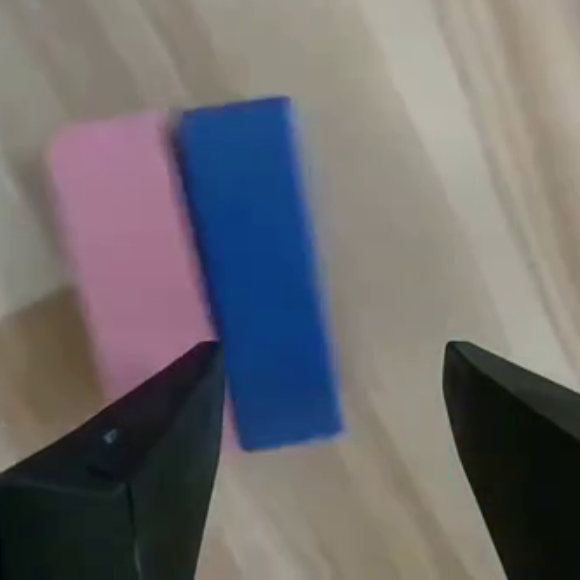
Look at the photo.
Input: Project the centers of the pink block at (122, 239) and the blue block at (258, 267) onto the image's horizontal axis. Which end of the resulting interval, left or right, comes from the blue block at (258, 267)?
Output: right
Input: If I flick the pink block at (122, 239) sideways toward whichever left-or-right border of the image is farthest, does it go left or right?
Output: right
